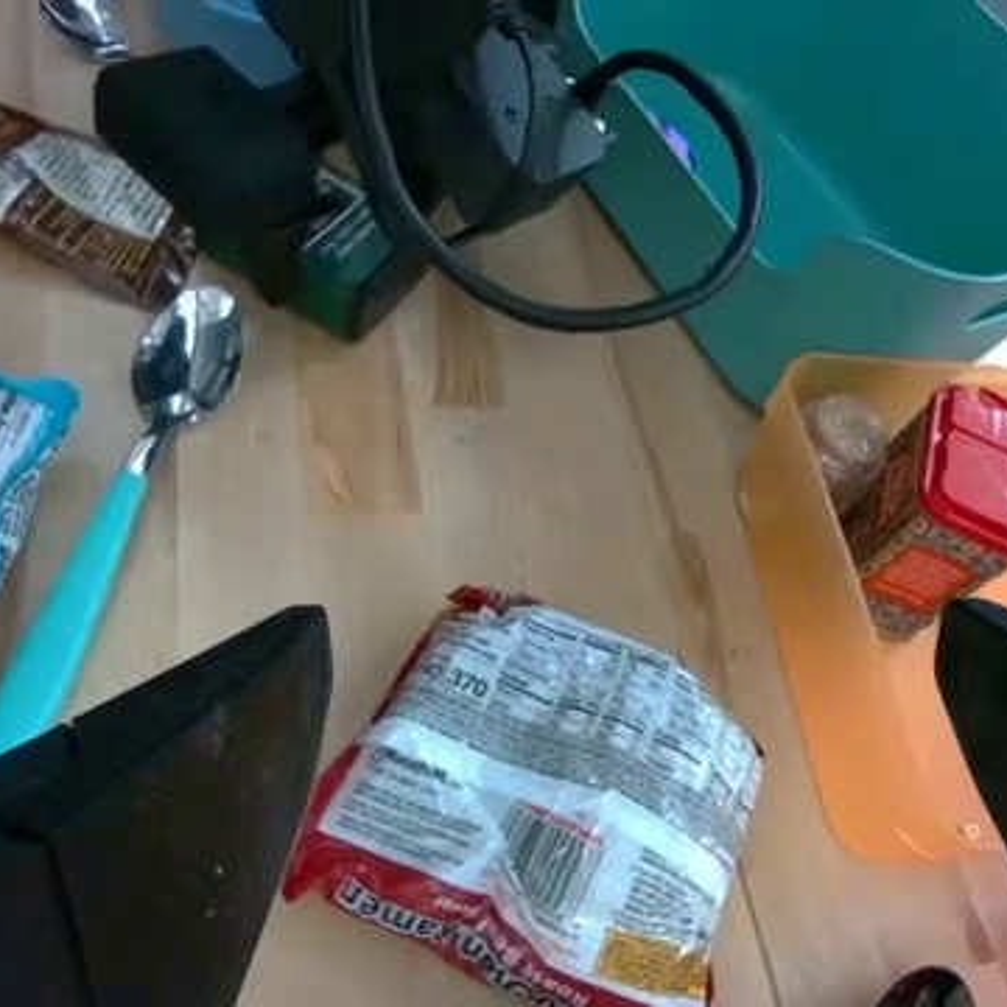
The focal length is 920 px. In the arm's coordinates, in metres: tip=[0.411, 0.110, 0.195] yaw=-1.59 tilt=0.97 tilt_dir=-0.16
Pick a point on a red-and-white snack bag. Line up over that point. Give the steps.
Red-and-white snack bag: pixel (535, 784)
Going straight down, the gripper lands at: (481, 916)
Offset right in the picture ≈ 0.012 m
Offset up in the picture ≈ 0.034 m
Picture right, in the arm's axes = (cos(yaw), sin(yaw)) = (cos(-1.59), sin(-1.59)) = (-0.019, -1.000)
Picture up, in the arm's axes = (-sin(yaw), cos(yaw)) = (1.000, -0.019)
Move = offset right × picture right + offset up × picture up = 0.012 × (-0.019, -1.000) + 0.034 × (1.000, -0.019) = (0.034, -0.013) m
Goal = tip + move = (0.411, 0.110) + (0.034, -0.013) = (0.445, 0.097) m
Distance to move = √(0.034² + (-0.013)²) = 0.036 m
Lined up before the move (within 0.02 m)? 0.036 ≥ 0.02, so no
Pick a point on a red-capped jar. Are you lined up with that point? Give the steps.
Red-capped jar: pixel (941, 504)
Going straight down, the gripper lands at: (481, 916)
Offset right in the picture ≈ 0.145 m
Offset up in the picture ≈ 0.127 m
Picture right, in the arm's axes = (cos(yaw), sin(yaw)) = (cos(-1.59), sin(-1.59)) = (-0.019, -1.000)
Picture up, in the arm's axes = (-sin(yaw), cos(yaw)) = (1.000, -0.019)
Move = offset right × picture right + offset up × picture up = 0.145 × (-0.019, -1.000) + 0.127 × (1.000, -0.019) = (0.124, -0.147) m
Goal = tip + move = (0.411, 0.110) + (0.124, -0.147) = (0.535, -0.037) m
Distance to move = √(0.124² + (-0.147)²) = 0.192 m
Lined up (within 0.02 m)? 0.192 ≥ 0.02, so no
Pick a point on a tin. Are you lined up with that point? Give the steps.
Tin: pixel (345, 258)
Going straight down, the gripper lands at: (481, 916)
Offset right in the picture ≈ -0.071 m
Offset up in the picture ≈ 0.239 m
Picture right, in the arm's axes = (cos(yaw), sin(yaw)) = (cos(-1.59), sin(-1.59)) = (-0.019, -1.000)
Picture up, in the arm's axes = (-sin(yaw), cos(yaw)) = (1.000, -0.019)
Move = offset right × picture right + offset up × picture up = -0.071 × (-0.019, -1.000) + 0.239 × (1.000, -0.019) = (0.240, 0.066) m
Goal = tip + move = (0.411, 0.110) + (0.240, 0.066) = (0.651, 0.176) m
Distance to move = √(0.240² + 0.066²) = 0.249 m
Lined up (within 0.02 m)? 0.249 ≥ 0.02, so no
